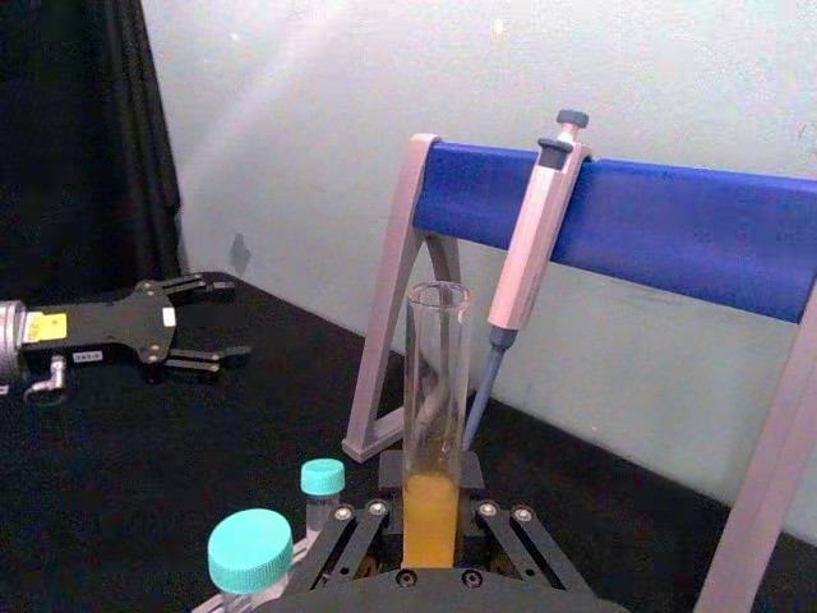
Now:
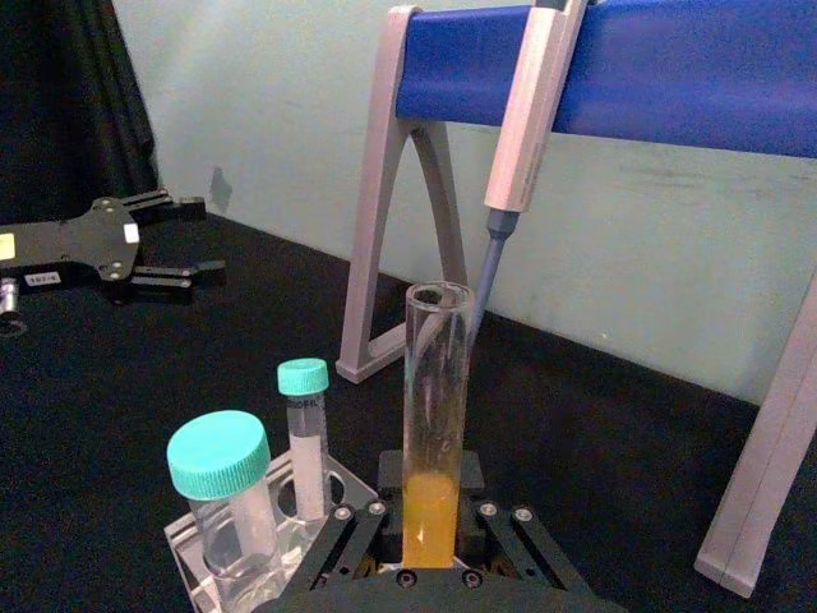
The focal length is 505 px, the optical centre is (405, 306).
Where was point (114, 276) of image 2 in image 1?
[152, 358]
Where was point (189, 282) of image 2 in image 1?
[218, 366]
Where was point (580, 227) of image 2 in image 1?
[574, 328]
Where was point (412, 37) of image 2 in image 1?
[432, 162]
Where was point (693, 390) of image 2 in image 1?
[676, 488]
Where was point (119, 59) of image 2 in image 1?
[158, 130]
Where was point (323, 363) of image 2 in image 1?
[341, 465]
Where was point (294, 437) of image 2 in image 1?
[311, 530]
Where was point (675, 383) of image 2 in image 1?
[659, 480]
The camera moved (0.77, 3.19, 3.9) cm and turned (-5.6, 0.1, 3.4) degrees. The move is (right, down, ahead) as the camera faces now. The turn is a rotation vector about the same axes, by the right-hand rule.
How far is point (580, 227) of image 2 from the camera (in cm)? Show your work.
Match in image 1: (574, 328)
Lens distortion: small
Without the rotation = (574, 328) rotated by (5.6, -0.1, -3.4) degrees = (573, 269)
Disparity in y = 269 - 227 = 42 px
Pixels from centre = 269 - 306 = -37 px
Depth = (focal length · move down - pixels from centre · move ahead) / disparity = (505 · 3.19 - (-37) · 3.9) / 42 = (1610.95 - (-144.3)) / 42 = 1755.25 / 42 = 41.8 cm
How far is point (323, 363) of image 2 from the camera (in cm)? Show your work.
Match in image 1: (341, 465)
Lens distortion: small
Without the rotation = (341, 465) rotated by (5.6, -0.1, -3.4) degrees = (350, 416)
Disparity in y = 416 - 363 = 53 px
Pixels from centre = 416 - 306 = 110 px
Depth = (focal length · move down - pixels from centre · move ahead) / disparity = (505 · 3.19 - 110 · 3.9) / 53 = (1610.95 - 429) / 53 = 1181.95 / 53 = 22.3 cm
